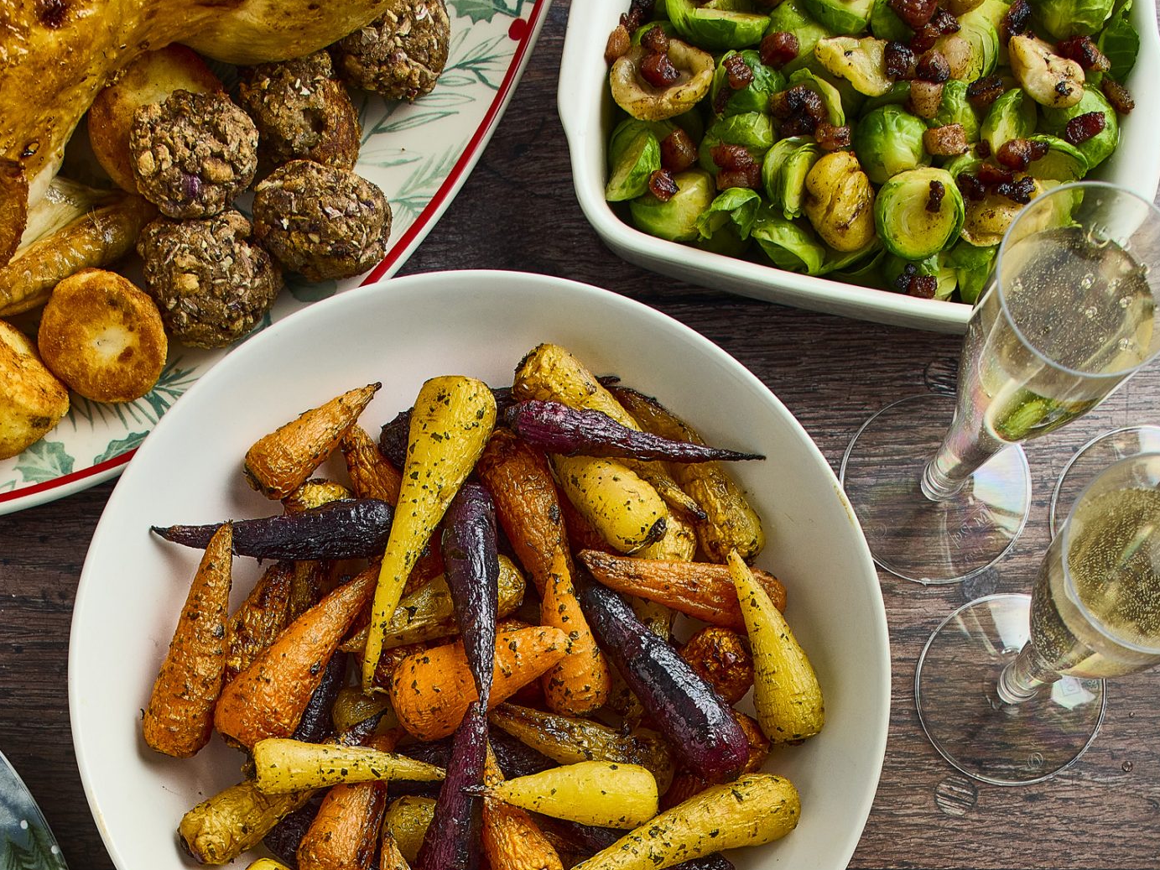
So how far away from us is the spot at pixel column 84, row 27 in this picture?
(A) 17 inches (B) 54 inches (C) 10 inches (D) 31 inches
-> A
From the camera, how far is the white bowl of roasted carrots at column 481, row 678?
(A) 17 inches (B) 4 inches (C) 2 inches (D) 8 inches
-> A
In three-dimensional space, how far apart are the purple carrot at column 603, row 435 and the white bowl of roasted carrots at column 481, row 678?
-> 3 inches
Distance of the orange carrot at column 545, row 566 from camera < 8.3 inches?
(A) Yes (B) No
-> B
